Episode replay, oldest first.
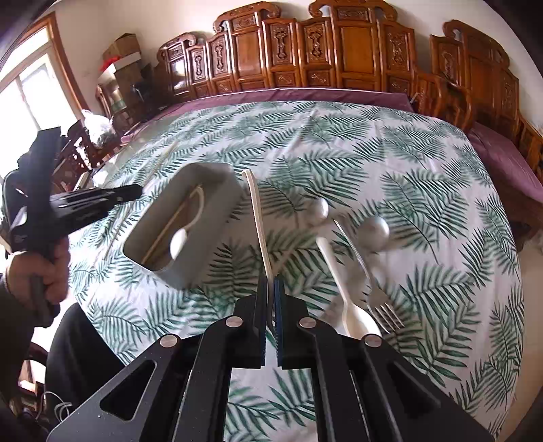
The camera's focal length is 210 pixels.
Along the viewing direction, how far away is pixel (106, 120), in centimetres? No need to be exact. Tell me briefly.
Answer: Estimated at 126cm.
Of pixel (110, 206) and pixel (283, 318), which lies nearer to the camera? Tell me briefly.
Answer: It looks like pixel (283, 318) is nearer.
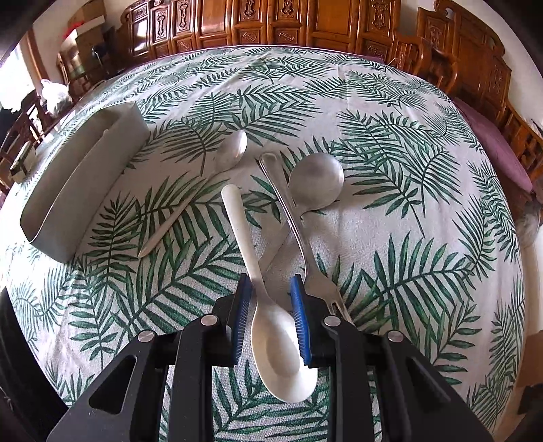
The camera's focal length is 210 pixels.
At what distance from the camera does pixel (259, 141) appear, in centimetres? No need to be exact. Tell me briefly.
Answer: Around 20cm.
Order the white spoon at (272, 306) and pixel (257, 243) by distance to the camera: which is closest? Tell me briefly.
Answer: The white spoon at (272, 306) is nearer.
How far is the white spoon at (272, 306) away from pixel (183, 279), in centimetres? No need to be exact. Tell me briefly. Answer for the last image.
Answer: roughly 7cm
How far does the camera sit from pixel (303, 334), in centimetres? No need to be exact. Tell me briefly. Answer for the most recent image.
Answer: 8cm or so.
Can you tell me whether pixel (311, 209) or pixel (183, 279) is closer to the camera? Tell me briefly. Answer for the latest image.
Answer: Pixel (183, 279) is closer.
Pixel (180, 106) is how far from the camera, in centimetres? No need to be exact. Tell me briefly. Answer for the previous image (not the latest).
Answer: It's about 135cm away.
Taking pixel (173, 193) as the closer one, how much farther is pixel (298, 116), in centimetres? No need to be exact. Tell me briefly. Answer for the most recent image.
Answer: Around 5cm deeper.
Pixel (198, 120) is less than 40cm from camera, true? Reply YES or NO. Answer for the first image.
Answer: NO.
